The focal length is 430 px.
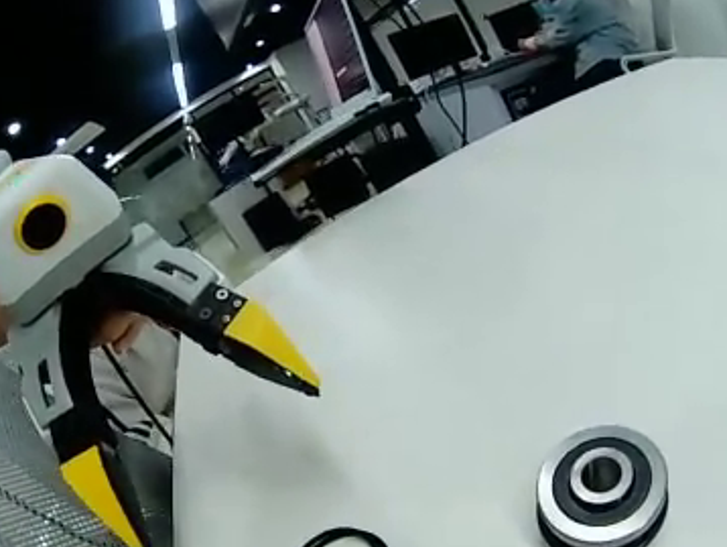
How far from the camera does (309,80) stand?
15.156 ft

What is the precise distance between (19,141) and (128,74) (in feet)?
4.04

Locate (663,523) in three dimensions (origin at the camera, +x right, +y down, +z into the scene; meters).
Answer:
(0.094, 0.069, 0.090)

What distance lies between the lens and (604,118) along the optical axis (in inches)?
18.62

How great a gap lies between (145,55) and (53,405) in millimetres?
4321

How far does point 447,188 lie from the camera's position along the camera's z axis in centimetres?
47.5

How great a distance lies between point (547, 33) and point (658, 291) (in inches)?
80.70

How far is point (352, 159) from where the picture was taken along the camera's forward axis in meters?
3.14

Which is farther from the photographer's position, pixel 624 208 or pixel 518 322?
pixel 624 208

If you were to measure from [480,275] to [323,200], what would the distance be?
314.6cm

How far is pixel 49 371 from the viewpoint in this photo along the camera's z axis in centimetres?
15.4

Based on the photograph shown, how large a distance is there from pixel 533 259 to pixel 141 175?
198.76 inches

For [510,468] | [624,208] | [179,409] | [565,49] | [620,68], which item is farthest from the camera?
[565,49]

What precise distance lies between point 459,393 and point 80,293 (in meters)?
0.20

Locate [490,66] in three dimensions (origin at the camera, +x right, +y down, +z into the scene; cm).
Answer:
(64.6, -109.8, 197.6)

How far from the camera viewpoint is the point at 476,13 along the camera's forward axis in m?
3.17

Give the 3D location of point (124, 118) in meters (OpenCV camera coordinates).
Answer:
(-2.572, -1.865, 4.065)

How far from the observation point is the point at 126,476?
144mm

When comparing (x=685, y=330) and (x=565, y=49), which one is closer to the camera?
(x=685, y=330)

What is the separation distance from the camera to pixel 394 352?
24.3 cm

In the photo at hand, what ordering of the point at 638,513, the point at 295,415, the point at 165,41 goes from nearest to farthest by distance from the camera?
the point at 638,513
the point at 295,415
the point at 165,41

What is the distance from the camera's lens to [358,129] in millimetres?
704

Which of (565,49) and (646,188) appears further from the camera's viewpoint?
(565,49)
